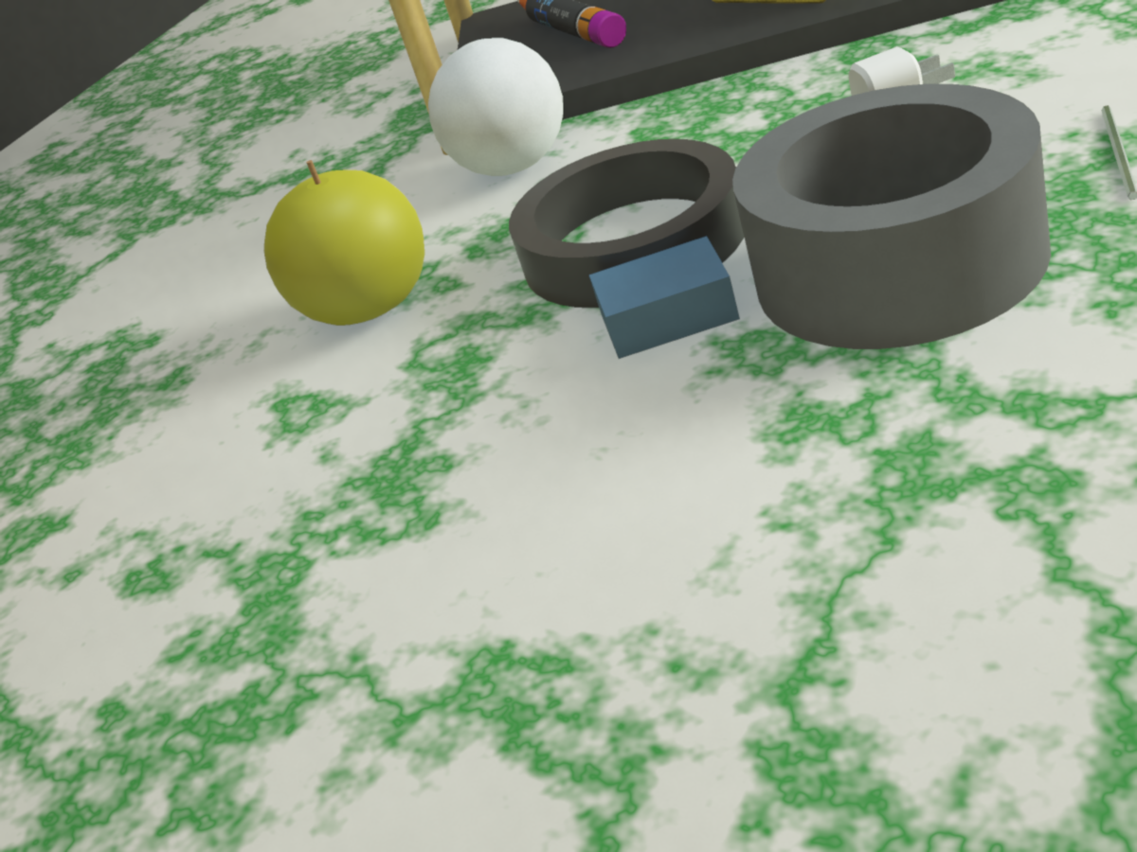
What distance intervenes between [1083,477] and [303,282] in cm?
31.6

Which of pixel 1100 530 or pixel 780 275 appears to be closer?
pixel 1100 530

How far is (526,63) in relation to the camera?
2.136 feet

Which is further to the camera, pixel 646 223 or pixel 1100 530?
pixel 646 223

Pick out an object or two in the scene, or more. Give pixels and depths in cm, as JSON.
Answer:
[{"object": "block", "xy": [664, 297], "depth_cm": 51.5}]

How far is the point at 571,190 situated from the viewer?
614 millimetres

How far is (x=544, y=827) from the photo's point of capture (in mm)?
357

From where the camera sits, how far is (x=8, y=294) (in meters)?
0.741

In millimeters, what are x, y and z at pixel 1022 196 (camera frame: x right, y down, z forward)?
(153, -77, 467)

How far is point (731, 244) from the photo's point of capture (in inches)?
22.24

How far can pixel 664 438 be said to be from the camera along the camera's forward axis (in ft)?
1.567

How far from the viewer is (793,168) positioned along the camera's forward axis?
526 millimetres

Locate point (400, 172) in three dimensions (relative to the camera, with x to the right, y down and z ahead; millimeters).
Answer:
(-88, -133, 729)

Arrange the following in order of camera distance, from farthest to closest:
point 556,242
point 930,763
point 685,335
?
point 556,242, point 685,335, point 930,763

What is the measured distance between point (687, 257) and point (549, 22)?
12.06 inches

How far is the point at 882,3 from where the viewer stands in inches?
27.42

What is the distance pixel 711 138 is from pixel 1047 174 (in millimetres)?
168

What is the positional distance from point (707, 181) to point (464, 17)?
0.328 m
